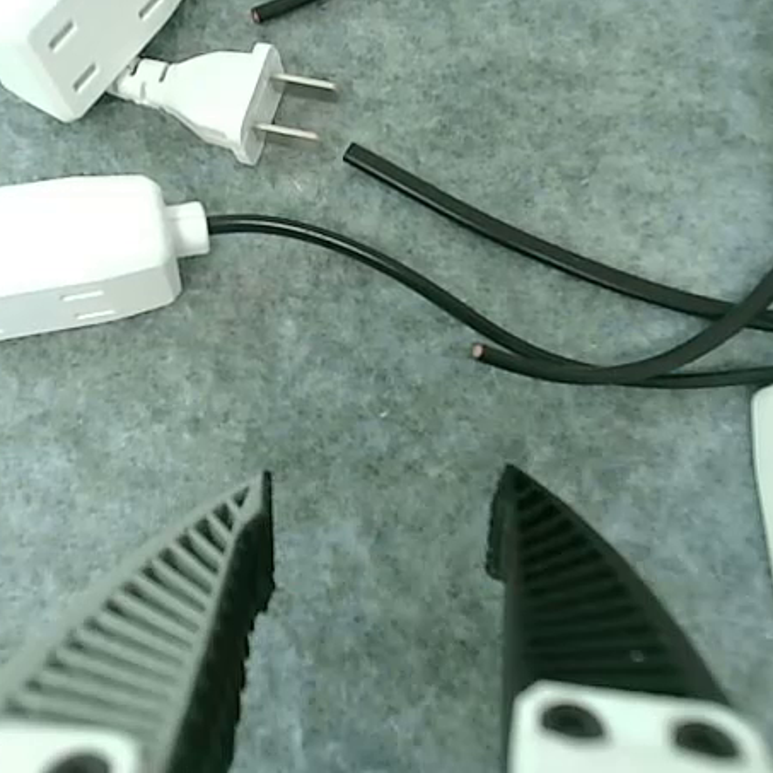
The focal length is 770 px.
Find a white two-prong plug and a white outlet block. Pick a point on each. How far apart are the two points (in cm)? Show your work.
White two-prong plug: pixel (226, 94), depth ≈ 16.8 cm
White outlet block: pixel (58, 23), depth ≈ 15.3 cm
Gap in the image plane ≈ 3.2 cm
Depth gap = 16.8 - 15.3 = 1.5 cm
Distance = √(gap in the image plane² + depth gap²) = √(3.2² + 1.5²) = 3.5 cm
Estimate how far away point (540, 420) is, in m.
0.17
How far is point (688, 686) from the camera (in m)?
0.08
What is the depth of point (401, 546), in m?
0.16
